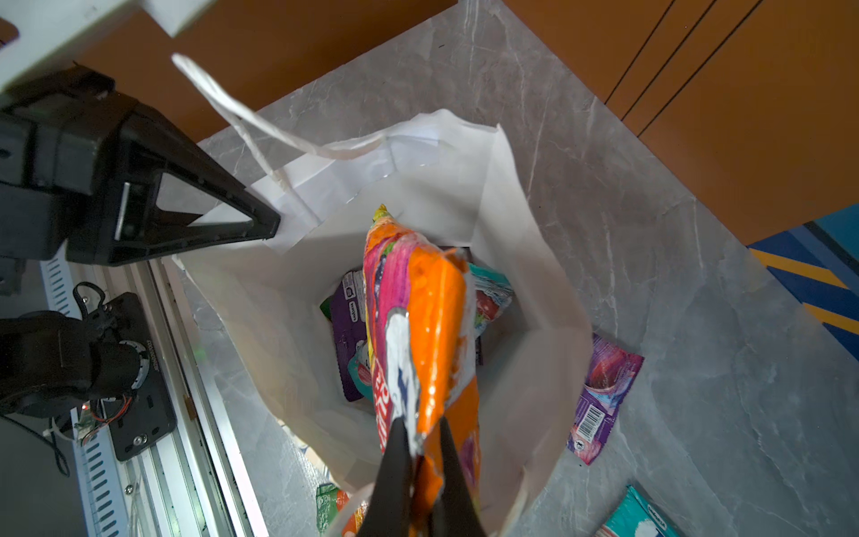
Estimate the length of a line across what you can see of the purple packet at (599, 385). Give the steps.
Real size: about 12.7 cm
Edges: (570, 449), (618, 347)
Apparent size = sqrt((618 - 570)^2 + (449 - 347)^2) = 113 px
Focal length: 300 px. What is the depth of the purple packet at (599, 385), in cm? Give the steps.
Depth = focal length * real size / apparent size = 300 * 12.7 / 113 = 33.7 cm
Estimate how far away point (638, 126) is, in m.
0.463
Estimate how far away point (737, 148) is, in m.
0.371
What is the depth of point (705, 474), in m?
0.343
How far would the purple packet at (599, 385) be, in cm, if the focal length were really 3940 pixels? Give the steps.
Depth = focal length * real size / apparent size = 3940 * 12.7 / 113 = 442.8 cm
